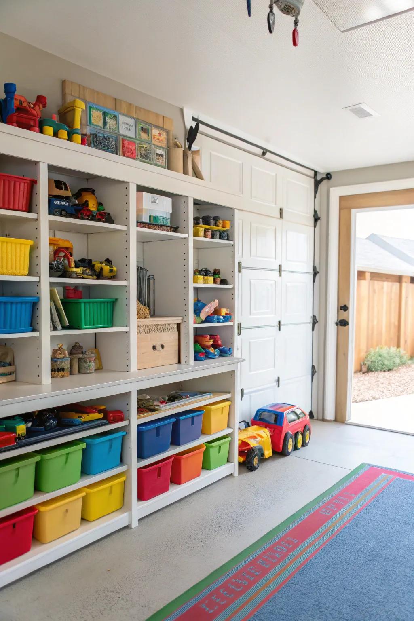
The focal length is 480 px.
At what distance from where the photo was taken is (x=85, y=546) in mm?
2414

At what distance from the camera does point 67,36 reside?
2.43 meters

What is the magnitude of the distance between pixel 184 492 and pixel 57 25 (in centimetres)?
266

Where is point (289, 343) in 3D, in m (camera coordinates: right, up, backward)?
(0.80, -0.33, -4.69)

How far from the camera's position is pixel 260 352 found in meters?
4.30

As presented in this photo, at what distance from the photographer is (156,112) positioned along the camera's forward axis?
3197mm

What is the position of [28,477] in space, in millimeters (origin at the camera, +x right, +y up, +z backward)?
(-800, -749, -2148)

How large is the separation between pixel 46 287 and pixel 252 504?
1783 mm

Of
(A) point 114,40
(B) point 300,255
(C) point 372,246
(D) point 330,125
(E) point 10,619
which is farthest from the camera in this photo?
(C) point 372,246

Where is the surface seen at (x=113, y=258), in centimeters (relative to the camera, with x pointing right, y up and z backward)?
(-53, 29, -274)

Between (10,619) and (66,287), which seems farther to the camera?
(66,287)

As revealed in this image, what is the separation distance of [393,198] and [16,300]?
12.4 ft

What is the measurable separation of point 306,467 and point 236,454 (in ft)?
1.95

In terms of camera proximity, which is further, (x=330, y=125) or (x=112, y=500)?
(x=330, y=125)

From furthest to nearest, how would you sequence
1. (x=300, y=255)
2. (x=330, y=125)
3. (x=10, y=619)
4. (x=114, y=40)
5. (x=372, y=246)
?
1. (x=372, y=246)
2. (x=300, y=255)
3. (x=330, y=125)
4. (x=114, y=40)
5. (x=10, y=619)

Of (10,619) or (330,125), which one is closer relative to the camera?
(10,619)

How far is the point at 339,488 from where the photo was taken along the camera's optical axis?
319cm

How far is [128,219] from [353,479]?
2.33 metres

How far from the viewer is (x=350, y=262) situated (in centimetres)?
491

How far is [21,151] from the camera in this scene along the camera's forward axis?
2.16 metres

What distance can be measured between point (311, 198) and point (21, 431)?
3.81 m

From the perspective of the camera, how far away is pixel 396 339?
779 cm

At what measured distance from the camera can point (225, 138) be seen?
12.3ft
